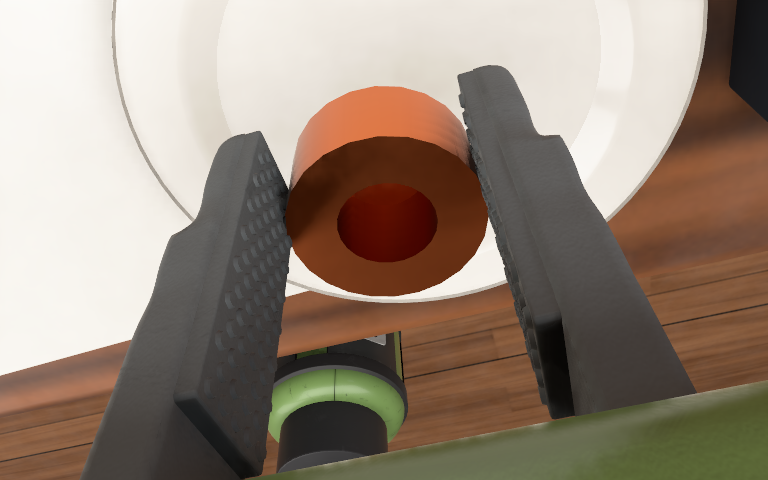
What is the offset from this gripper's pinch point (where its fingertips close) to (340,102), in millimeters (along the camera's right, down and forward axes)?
(-6, -2, -11)

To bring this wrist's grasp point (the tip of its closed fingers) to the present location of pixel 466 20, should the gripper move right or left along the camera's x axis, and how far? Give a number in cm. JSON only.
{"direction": "right", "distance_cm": 2.8}

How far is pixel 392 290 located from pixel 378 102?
0.145ft

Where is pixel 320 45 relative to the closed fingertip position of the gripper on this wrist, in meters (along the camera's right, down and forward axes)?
(-0.016, -0.031, 0.041)

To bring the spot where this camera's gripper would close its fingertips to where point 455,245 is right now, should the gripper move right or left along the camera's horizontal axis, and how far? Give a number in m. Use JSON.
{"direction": "right", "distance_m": 0.019}

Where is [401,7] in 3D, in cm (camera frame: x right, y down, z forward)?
(0.5, -6.9, 17.8)

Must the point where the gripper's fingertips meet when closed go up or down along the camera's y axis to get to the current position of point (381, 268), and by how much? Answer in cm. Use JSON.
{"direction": "down", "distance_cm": 3.5}

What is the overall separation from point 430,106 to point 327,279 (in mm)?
46

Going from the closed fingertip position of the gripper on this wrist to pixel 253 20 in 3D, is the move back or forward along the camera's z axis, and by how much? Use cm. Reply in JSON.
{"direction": "forward", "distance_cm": 3.5}

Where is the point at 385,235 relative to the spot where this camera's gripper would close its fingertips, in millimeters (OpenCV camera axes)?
(4, 27, 1)

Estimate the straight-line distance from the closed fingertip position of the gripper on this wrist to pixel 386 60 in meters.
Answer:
0.053

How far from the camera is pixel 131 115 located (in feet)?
0.620

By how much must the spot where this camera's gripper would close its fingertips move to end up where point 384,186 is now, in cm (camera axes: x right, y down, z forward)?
(0.4, 1.5, 0.7)

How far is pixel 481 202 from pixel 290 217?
0.041 metres

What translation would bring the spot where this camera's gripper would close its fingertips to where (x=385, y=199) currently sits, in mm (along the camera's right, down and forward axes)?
(4, 18, 10)

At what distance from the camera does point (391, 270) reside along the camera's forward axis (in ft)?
0.455

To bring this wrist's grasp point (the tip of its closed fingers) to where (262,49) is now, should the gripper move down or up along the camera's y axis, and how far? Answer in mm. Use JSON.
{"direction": "up", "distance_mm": 30}

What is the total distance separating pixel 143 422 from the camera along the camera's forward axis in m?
0.075

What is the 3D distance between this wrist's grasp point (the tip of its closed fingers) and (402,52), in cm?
5.3

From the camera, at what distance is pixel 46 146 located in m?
0.208
